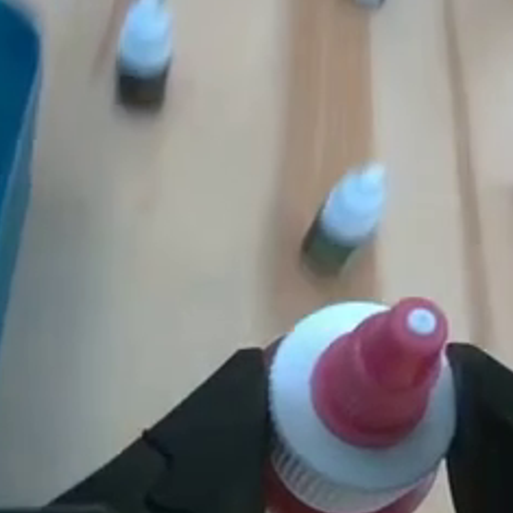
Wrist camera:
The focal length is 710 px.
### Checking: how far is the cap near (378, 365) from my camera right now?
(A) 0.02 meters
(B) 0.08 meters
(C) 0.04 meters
B

